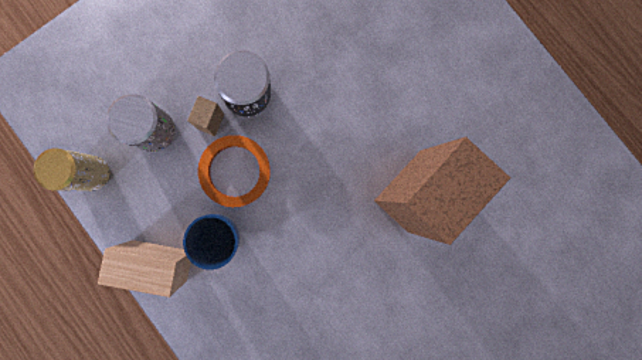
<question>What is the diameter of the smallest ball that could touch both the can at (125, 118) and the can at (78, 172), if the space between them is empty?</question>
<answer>53 mm.</answer>
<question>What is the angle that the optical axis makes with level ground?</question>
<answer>85 deg.</answer>
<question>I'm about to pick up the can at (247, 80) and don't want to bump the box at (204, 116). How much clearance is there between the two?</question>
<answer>10 mm.</answer>
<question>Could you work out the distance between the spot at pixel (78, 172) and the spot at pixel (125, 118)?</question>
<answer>91 mm.</answer>
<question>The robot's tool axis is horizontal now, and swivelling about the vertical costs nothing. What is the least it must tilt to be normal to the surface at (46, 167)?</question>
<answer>90 deg.</answer>
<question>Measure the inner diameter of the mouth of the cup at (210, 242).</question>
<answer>64 mm.</answer>
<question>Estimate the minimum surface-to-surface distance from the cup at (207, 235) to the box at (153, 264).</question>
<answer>11 mm.</answer>
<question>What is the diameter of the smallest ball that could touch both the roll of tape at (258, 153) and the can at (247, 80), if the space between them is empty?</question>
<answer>31 mm.</answer>
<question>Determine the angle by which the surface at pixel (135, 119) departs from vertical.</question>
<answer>90 deg.</answer>
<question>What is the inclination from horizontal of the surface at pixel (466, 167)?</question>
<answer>0 deg.</answer>
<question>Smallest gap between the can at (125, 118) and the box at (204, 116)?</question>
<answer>34 mm.</answer>
